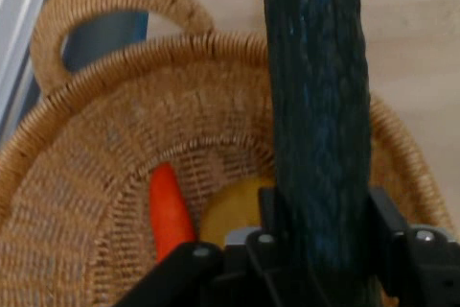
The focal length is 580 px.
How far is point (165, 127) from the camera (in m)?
0.372
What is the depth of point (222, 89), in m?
0.354
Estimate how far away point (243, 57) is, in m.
0.327
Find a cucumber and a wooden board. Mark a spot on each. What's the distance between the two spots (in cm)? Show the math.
Cucumber: at (316, 81), depth ≈ 15.1 cm
Wooden board: at (447, 34), depth ≈ 35.5 cm
Gap in the image plane ≈ 12.1 cm
Depth gap = 35.5 - 15.1 = 20.4 cm
Distance = √(gap in the image plane² + depth gap²) = √(12.1² + 20.4²) = 23.7 cm
